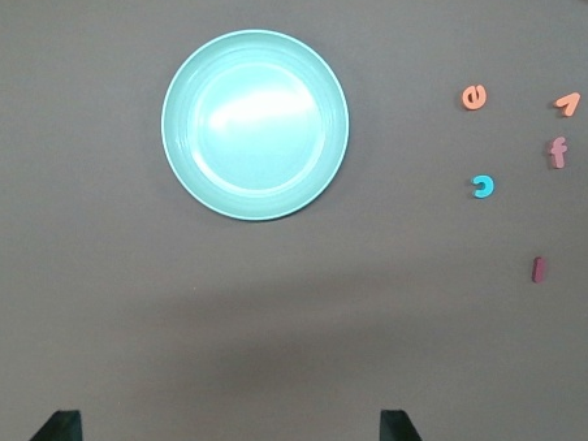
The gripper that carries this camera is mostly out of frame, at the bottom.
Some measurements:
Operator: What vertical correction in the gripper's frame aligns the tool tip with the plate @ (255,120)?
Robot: Up 5.8 in
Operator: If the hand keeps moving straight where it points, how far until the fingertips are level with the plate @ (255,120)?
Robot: Roughly 15.7 in
